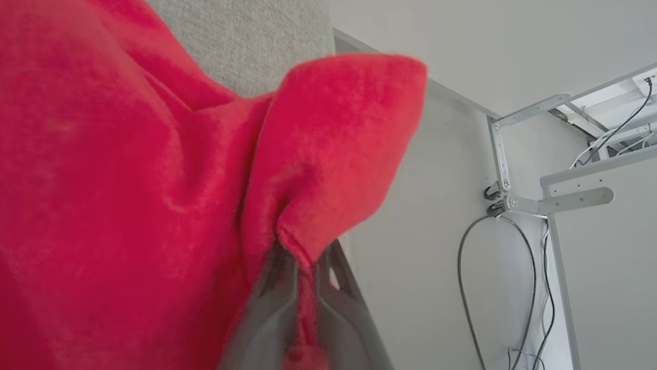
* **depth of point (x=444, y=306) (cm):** 54.0
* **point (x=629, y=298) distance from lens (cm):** 59.0
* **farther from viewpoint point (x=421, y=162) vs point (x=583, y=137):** point (x=583, y=137)
